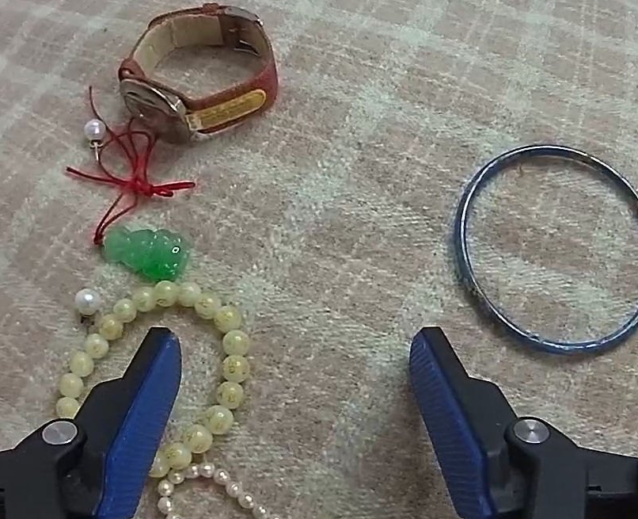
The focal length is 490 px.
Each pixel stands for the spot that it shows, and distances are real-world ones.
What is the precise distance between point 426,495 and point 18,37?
27.4cm

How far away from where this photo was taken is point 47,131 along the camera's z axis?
17.5 centimetres

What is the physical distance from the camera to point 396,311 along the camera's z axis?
0.135m

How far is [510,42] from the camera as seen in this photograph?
173 millimetres

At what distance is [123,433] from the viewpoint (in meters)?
0.080

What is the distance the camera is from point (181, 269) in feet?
0.480

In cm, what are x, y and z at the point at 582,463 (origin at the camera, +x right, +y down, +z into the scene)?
(4.6, 3.6, 7.1)

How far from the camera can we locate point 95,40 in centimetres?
19.4

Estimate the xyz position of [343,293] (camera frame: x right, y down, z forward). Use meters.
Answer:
(0.007, 0.010, 0.138)

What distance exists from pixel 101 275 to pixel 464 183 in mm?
120

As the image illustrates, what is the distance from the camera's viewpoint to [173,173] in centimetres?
16.1

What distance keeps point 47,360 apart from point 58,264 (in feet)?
0.111

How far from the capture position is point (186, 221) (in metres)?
0.153

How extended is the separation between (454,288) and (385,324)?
0.023 metres

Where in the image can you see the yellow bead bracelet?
(236,368)

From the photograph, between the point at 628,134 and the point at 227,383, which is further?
the point at 628,134

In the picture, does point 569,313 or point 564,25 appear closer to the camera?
point 569,313

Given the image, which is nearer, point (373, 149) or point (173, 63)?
point (373, 149)
